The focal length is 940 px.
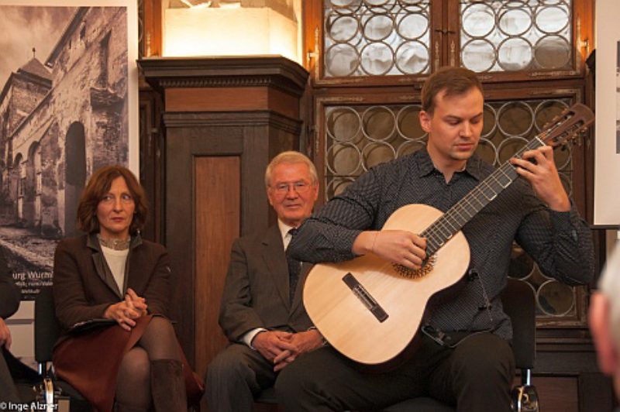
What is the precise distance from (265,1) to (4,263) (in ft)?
5.78

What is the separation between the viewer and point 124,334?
348 centimetres

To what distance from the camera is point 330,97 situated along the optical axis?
4.66 metres

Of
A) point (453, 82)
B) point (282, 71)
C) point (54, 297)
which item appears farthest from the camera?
point (282, 71)

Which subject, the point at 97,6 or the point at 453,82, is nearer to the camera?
the point at 453,82

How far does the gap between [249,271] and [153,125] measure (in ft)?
4.51

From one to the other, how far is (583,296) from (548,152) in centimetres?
203

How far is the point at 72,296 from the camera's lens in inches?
141

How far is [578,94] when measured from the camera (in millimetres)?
4434

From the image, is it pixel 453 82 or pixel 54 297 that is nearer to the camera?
pixel 453 82

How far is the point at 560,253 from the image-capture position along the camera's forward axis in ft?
8.95

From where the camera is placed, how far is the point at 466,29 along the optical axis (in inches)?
179

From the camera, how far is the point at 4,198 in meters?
4.35

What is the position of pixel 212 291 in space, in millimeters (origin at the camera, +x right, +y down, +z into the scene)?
(-449, 395, 4344)

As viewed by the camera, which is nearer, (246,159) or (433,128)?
(433,128)

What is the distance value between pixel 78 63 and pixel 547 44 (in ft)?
7.33

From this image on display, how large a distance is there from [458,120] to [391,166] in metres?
0.29

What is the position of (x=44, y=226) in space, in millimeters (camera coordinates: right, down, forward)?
(-1238, 96, 4391)

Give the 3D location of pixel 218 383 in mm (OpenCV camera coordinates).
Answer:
(-322, 629, 3328)

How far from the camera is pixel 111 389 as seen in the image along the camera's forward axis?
3352mm

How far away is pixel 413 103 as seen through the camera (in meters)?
4.59

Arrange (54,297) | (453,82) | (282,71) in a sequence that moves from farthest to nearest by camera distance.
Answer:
(282,71)
(54,297)
(453,82)

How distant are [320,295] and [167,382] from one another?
810 mm
